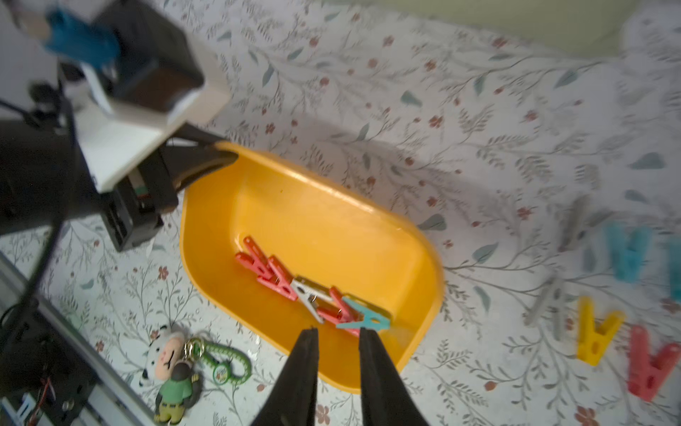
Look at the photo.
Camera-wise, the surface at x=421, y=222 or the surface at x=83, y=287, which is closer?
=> the surface at x=421, y=222
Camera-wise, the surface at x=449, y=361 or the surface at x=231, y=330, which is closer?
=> the surface at x=449, y=361
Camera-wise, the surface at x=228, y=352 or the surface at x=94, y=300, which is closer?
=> the surface at x=228, y=352
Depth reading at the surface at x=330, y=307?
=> 27.7 cm
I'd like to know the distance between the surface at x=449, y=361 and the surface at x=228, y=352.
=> 25.7 cm
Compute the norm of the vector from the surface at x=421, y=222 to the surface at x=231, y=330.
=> 27.0 cm
